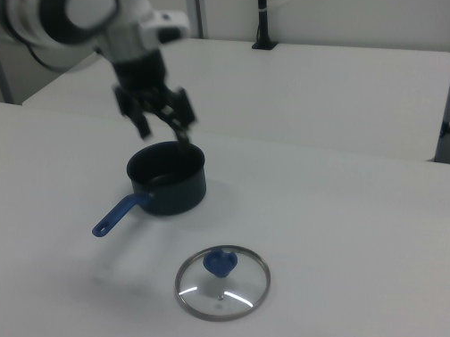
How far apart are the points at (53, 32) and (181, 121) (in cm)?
22.9
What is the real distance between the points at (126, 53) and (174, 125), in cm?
13.2
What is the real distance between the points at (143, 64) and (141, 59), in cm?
0.8
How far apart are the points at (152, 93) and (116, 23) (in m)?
0.122
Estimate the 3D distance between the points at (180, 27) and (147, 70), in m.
0.078
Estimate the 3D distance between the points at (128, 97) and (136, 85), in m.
0.102
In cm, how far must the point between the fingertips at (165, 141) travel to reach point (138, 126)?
5.2
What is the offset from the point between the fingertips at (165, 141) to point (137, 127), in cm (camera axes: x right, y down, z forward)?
-4.6, -2.2, 1.1
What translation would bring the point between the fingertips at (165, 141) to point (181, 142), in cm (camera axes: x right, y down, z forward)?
2.6, 0.3, -4.5
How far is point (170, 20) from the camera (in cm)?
73.8
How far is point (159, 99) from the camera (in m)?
0.796
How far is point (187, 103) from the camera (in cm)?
79.1
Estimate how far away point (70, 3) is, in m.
0.637
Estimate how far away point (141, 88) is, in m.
0.780
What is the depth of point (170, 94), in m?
0.772
